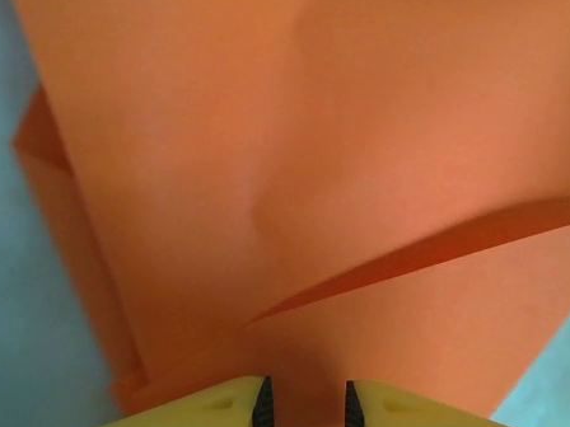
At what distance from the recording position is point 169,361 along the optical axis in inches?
3.42

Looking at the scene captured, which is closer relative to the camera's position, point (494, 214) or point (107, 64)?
point (107, 64)

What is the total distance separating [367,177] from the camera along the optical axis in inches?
3.49

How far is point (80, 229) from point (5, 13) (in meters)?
0.04

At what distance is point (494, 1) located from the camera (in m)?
0.09

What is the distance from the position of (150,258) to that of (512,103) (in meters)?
0.07

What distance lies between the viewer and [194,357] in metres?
0.09

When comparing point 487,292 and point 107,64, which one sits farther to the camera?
point 487,292

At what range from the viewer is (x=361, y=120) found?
0.09 m

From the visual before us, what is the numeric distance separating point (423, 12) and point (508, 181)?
3.6 centimetres

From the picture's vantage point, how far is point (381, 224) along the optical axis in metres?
0.09

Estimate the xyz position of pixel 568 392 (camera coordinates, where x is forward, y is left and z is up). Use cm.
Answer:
(17.9, -10.5, -6.6)

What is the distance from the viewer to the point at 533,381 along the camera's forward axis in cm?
16.6

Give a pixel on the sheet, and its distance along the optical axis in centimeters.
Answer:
(327,101), 8.5 centimeters

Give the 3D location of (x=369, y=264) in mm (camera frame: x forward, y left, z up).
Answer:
(92, -16, -9)

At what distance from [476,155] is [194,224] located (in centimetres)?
5.3

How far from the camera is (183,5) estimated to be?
7.6 cm
